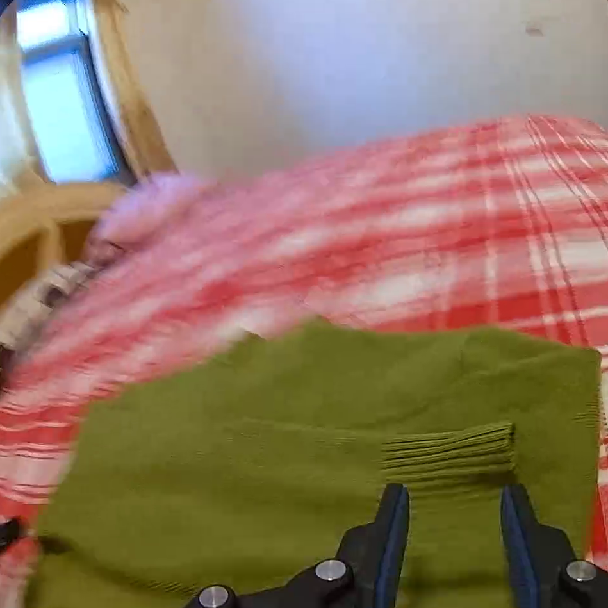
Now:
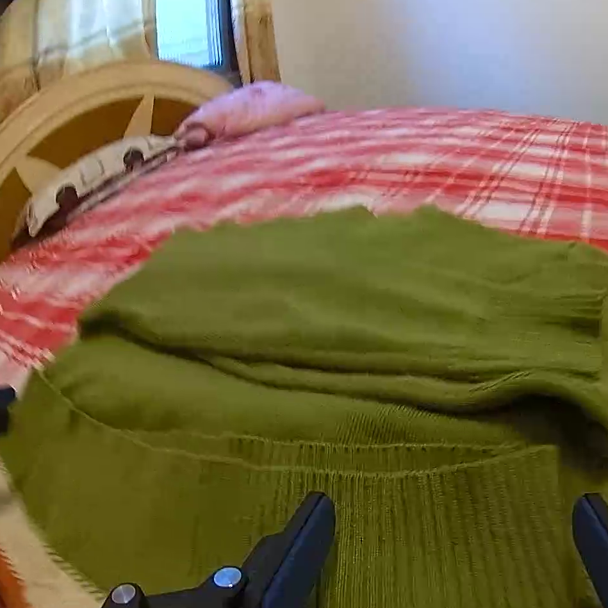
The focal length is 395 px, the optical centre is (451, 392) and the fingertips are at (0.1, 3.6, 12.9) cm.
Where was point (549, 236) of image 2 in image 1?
[450, 314]
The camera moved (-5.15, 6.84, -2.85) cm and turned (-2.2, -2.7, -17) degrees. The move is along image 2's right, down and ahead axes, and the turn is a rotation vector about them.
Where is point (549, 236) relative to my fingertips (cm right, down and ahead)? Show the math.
Same point in image 1: (450, 314)
Lens distortion: too large to triangulate
Depth ≈ 30.8 cm
Right of the camera ≈ 8.2 cm
Down from the camera ≈ -13.1 cm
From the fingertips = (right, down, depth) - fingertips = (8.2, -13.1, 30.8) - (0.1, 3.6, 12.9) = (8.1, -16.7, 17.9) cm
Between the fingers? no
